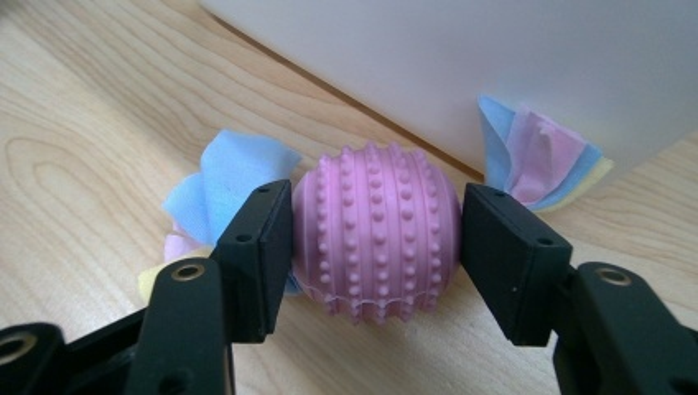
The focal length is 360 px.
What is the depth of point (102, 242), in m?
0.15
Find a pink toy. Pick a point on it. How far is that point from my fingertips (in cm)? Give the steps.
Where the fingertips would meet: at (376, 218), depth ≈ 11.2 cm
Pink toy: at (376, 208), depth ≈ 9.1 cm
Ahead = object depth − fingertip depth = 9.1 − 11.2 = -2.1 cm
Right of the fingertips ≈ -0.2 cm
Down from the fingertips ≈ -0.4 cm
Distance = √(ahead² + right² + down²) = √((-2.1)² + (-0.2)² + (-0.4)²) = 2.1 cm
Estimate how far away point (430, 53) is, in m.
0.12
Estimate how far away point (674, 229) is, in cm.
15.7
